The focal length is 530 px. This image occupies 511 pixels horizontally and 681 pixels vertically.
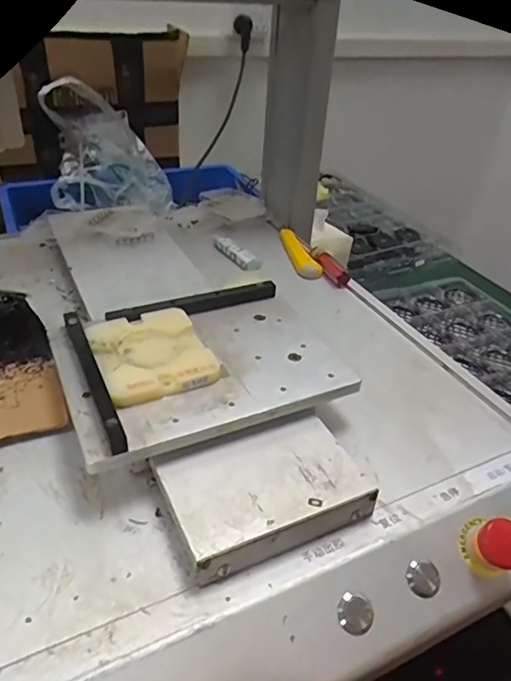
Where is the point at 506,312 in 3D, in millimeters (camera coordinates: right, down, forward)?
(368, -41, 781)

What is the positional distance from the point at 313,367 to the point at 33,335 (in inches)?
9.20

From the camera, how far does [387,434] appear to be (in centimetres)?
39.8

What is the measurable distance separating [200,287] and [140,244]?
115 mm

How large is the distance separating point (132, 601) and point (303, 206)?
0.508 m

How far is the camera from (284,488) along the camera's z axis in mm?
325

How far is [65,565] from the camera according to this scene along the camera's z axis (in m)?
0.300

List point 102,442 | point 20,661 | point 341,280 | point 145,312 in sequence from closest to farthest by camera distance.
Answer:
point 20,661 < point 102,442 < point 145,312 < point 341,280

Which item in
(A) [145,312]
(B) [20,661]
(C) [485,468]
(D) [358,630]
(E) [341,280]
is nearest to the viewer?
(B) [20,661]

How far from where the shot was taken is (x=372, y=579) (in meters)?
0.309

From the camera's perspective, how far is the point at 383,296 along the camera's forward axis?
0.804 meters

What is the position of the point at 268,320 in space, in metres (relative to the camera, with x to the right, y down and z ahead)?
(0.011, -0.017, 0.444)

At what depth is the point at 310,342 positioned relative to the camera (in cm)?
42.2

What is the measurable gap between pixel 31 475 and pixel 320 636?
20.5cm

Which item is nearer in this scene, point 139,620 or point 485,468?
point 139,620

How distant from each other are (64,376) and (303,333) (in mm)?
186

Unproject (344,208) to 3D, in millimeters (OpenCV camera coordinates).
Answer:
(179, -266, 1073)

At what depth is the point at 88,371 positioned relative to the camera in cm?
36.3

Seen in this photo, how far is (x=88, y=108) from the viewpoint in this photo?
892mm

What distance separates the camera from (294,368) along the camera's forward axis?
39.5 cm

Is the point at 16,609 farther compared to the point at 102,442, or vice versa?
the point at 102,442

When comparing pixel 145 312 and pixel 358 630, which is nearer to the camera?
pixel 358 630

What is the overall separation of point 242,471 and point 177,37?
824 mm
